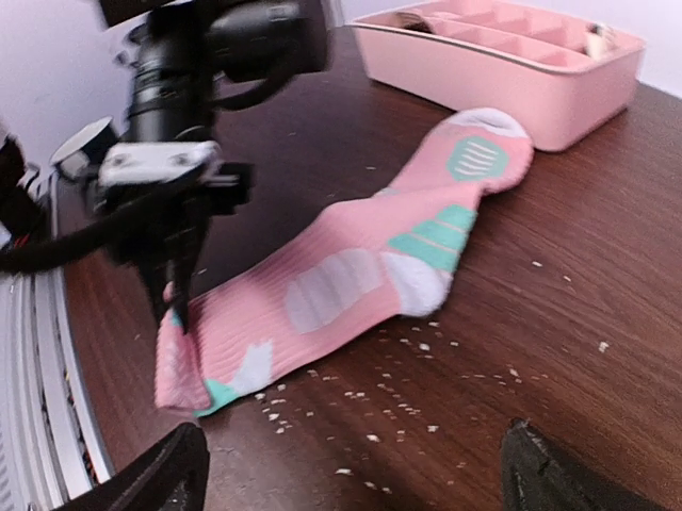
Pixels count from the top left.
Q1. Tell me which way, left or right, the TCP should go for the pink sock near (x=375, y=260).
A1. right

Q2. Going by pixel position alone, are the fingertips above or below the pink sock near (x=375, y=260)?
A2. below

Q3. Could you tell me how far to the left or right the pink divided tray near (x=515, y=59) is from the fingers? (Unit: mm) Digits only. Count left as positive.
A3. -128

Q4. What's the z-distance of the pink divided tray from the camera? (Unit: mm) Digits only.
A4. 231

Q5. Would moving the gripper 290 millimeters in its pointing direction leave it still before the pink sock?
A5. no

